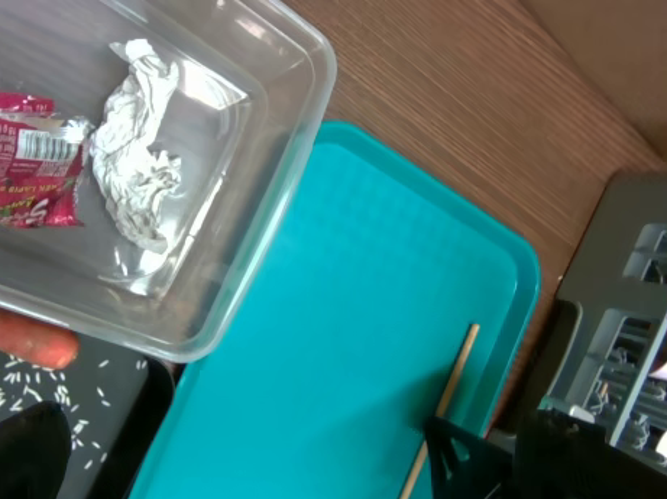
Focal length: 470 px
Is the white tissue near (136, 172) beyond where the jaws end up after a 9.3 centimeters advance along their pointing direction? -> yes
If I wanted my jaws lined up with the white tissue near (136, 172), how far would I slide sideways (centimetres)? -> left 9.4
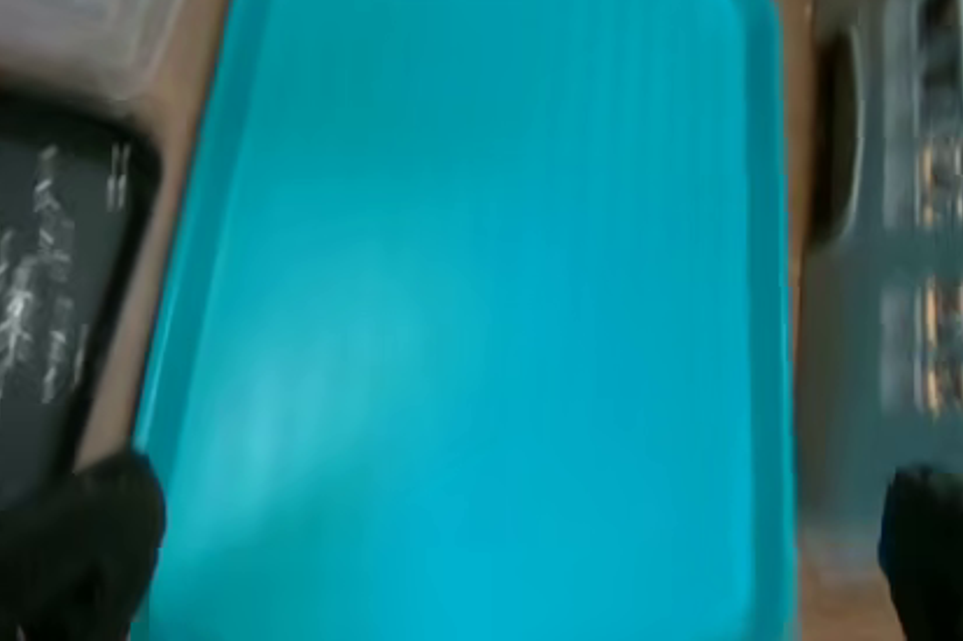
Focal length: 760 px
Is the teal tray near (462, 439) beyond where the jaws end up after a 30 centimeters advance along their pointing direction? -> no
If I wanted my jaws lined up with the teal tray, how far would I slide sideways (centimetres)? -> left 2.6
